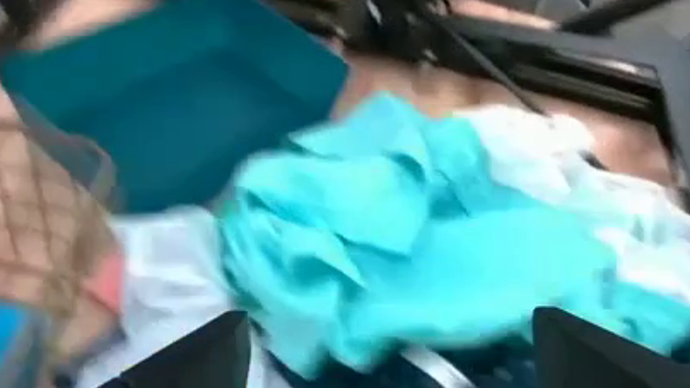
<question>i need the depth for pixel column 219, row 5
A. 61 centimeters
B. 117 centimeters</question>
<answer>A. 61 centimeters</answer>
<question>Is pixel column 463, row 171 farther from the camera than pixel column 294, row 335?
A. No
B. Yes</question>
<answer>B. Yes</answer>
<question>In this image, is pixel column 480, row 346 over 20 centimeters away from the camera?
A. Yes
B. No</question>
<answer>A. Yes</answer>
